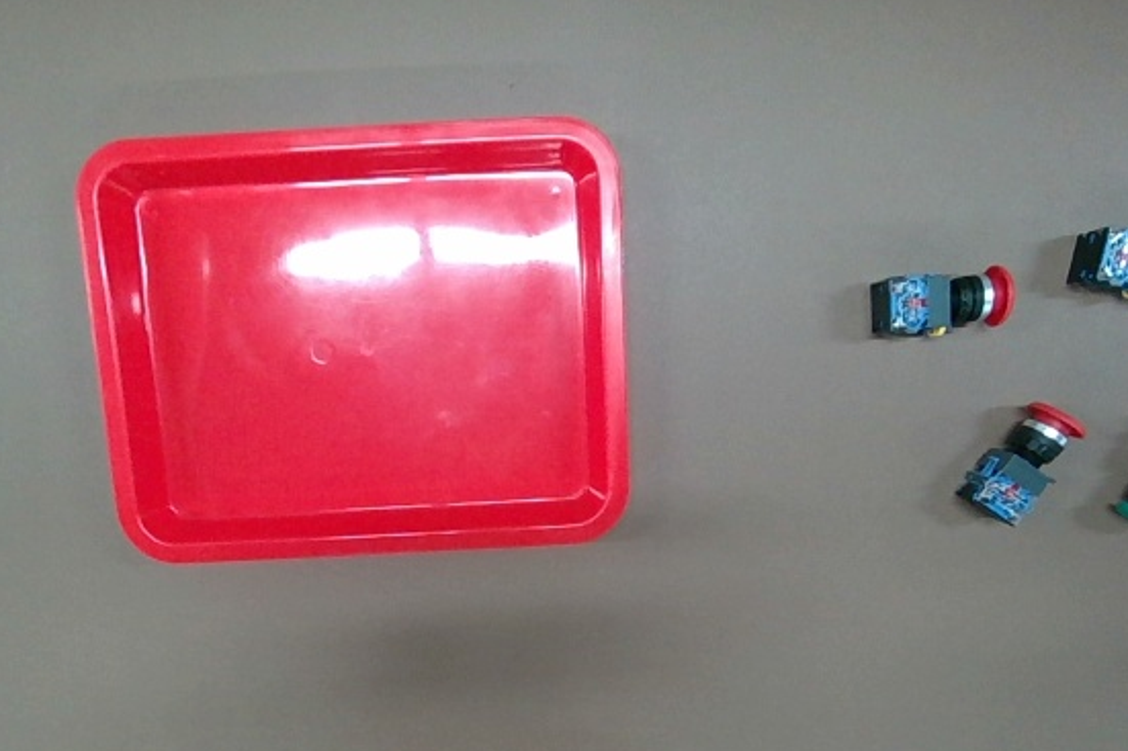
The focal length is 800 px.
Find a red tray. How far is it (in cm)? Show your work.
Location: (361, 350)
Edge pixels: (96, 353), (623, 326)
Apparent size = √((623 − 96)² + (353 − 326)²) = 528 px
Physical size ≈ 33.0 cm
Depth = focal length × physical size / apparent size = 800 × 33.0 / 528 = 50.0 cm
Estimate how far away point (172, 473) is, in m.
0.533
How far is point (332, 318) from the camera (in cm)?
51.7
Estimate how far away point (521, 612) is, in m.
0.555
